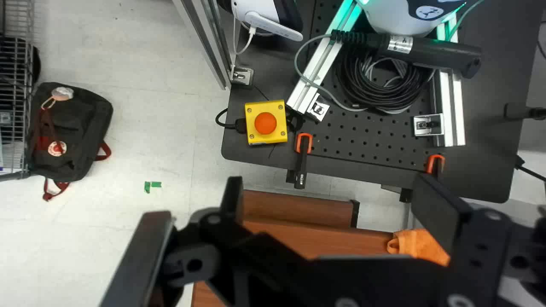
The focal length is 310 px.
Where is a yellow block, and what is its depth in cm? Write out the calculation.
Location: (274, 107)
Endpoints: (264, 101), (268, 143)
Size in the image = sqrt((268 - 264)^2 + (143 - 101)^2) = 42 px
Physical size ≈ 7.7 cm
Distance = focal length * physical size / size in the image = 310 * 7.7 / 42 = 56.8 cm
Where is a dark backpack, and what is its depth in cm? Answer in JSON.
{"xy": [71, 120], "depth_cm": 121.6}
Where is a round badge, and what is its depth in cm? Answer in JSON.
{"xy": [56, 149], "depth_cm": 123.6}
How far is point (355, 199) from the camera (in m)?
1.392
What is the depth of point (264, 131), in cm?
54.7
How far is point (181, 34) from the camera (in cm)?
134.7
